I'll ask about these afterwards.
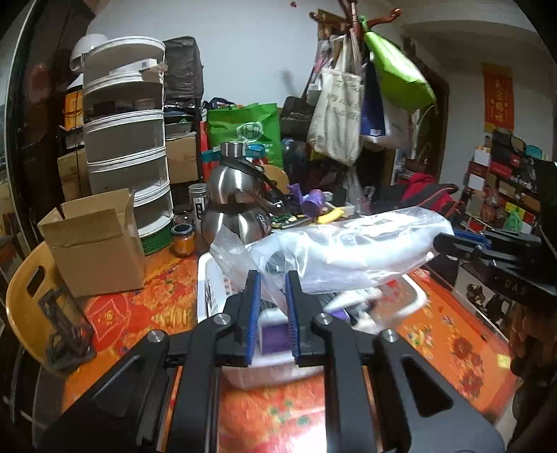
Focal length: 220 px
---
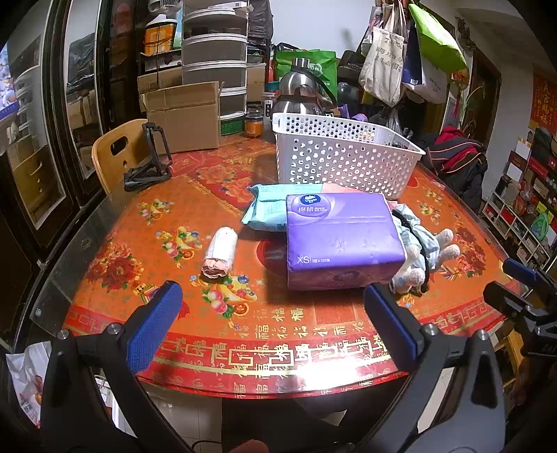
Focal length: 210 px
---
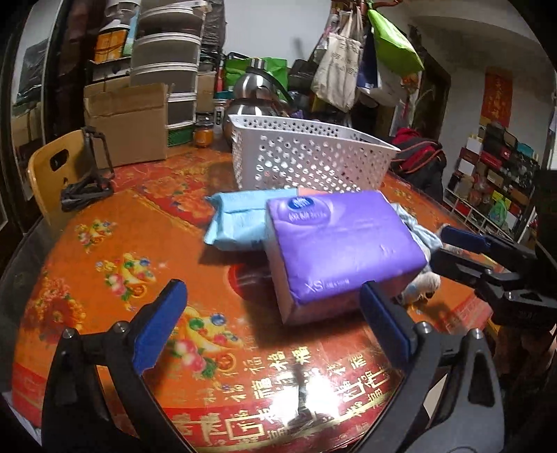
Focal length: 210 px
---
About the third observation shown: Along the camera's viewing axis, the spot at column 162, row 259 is 22.1 cm out.
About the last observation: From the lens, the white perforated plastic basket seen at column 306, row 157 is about 30.2 cm away.
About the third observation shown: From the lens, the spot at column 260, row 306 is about 19.1 cm away.
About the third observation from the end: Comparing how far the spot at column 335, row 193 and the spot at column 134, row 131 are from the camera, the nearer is the spot at column 134, row 131.
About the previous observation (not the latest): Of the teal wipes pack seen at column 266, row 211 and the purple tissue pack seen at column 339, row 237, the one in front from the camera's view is the purple tissue pack.
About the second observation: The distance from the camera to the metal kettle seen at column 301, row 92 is 54.2 cm.
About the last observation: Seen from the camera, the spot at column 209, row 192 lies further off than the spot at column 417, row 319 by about 18.4 cm.
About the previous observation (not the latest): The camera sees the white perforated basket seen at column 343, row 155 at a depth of 34.0 cm.
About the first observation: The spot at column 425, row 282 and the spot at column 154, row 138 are 78.6 cm apart.
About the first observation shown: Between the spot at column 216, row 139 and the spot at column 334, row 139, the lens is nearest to the spot at column 334, row 139.
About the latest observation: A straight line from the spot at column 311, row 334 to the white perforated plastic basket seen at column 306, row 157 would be 23.6 cm long.
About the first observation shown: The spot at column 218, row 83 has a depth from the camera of 111.4 cm.
